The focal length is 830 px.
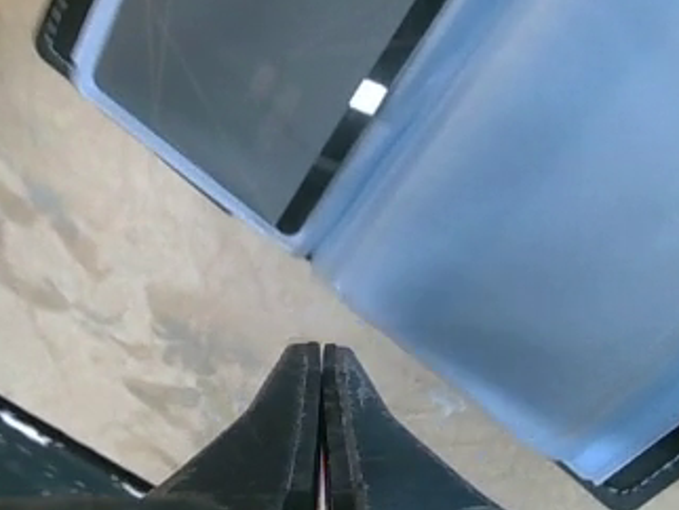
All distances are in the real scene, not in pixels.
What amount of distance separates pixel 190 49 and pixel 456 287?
66 millimetres

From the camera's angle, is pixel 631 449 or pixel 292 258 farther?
pixel 292 258

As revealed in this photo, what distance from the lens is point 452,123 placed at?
0.463ft

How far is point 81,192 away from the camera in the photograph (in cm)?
19.9

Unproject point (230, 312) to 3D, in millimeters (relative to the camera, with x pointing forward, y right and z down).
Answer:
(193, -25, 13)

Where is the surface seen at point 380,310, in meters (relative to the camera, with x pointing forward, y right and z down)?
(0.161, 0.008, 0.011)

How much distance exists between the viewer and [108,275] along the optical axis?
205mm

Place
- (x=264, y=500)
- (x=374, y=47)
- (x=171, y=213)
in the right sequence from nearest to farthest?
(x=264, y=500)
(x=374, y=47)
(x=171, y=213)

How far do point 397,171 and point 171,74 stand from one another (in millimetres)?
47

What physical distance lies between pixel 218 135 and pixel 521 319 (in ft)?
0.219

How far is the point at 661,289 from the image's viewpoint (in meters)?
0.139

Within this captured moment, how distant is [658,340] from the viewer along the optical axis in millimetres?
143

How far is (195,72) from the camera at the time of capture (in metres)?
0.156

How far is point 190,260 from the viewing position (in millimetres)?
192

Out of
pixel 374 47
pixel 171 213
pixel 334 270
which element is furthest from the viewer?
pixel 171 213

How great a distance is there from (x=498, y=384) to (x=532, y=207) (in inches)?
1.45

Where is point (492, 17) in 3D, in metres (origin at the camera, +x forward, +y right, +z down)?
(0.132, 0.024, -0.038)

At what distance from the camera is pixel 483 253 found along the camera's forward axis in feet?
0.487

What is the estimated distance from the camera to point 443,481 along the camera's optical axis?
8.5 cm

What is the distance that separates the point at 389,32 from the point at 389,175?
0.083ft

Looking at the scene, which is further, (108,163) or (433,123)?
(108,163)

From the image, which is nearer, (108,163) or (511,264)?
(511,264)

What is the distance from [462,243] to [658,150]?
3.7 centimetres
